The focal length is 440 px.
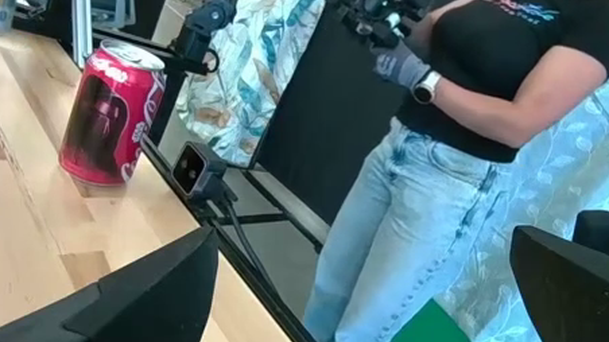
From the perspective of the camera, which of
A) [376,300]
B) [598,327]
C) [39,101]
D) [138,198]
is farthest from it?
[376,300]

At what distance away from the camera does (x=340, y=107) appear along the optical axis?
228.4cm

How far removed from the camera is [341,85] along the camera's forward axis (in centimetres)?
226.4

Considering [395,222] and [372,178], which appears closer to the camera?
[395,222]

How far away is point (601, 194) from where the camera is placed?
893 millimetres

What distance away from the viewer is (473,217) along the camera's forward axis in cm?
82.7

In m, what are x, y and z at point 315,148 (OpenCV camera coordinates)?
(0.066, -0.121, 2.390)

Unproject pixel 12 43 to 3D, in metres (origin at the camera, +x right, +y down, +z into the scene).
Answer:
(-0.393, -0.172, 0.608)

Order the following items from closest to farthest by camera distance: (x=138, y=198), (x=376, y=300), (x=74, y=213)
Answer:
(x=74, y=213), (x=138, y=198), (x=376, y=300)

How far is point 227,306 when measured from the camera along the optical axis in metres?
0.345

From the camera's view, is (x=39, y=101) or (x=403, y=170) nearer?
(x=39, y=101)

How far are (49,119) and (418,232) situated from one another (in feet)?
2.105

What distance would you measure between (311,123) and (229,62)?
0.539 metres

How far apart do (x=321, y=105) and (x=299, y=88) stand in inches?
6.36

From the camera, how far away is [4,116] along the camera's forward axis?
0.446 m

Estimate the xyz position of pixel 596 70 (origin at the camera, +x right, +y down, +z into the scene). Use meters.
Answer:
(0.464, -0.160, 0.664)

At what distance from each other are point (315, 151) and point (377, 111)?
42.0cm

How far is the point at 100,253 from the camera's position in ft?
1.117

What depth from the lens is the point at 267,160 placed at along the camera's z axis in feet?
8.369

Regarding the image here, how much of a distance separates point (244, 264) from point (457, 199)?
541mm

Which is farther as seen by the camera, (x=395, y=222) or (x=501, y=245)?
(x=501, y=245)

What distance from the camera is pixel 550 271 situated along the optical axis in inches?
3.47

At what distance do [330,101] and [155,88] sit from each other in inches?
76.79
